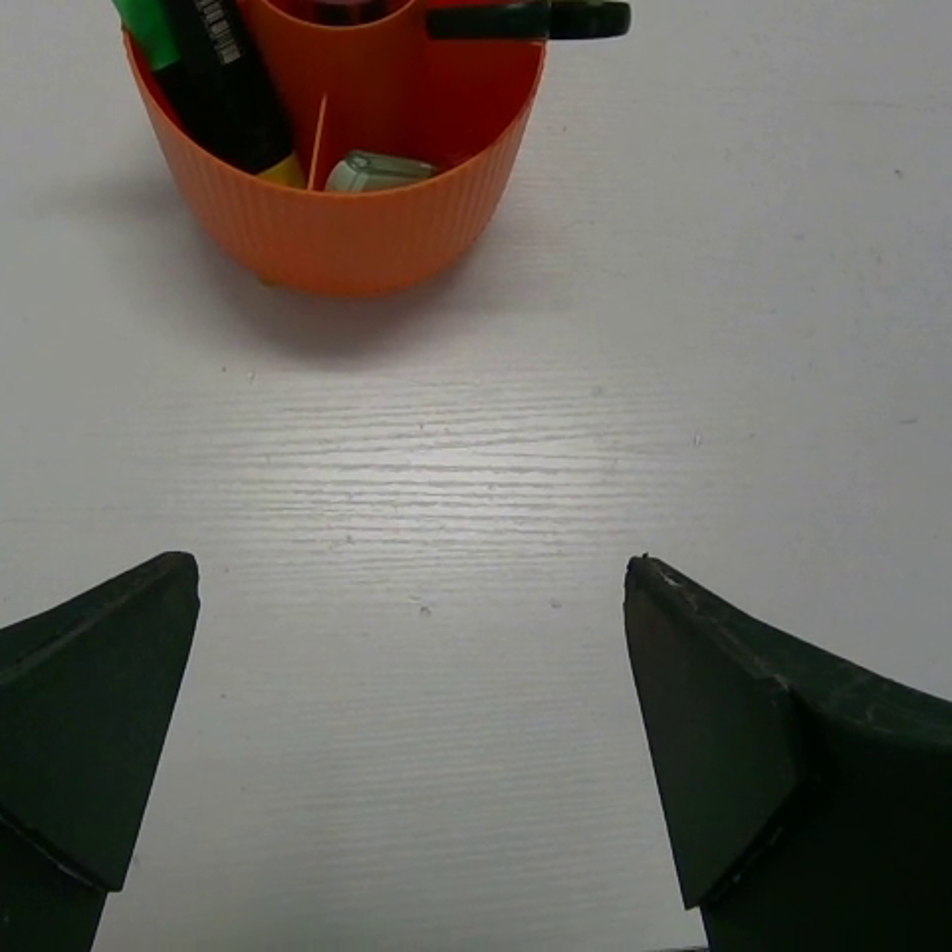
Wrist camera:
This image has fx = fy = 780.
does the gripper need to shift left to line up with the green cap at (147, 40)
yes
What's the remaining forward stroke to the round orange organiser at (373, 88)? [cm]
19.0 cm
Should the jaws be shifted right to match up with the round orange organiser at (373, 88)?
no
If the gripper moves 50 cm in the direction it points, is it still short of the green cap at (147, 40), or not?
no
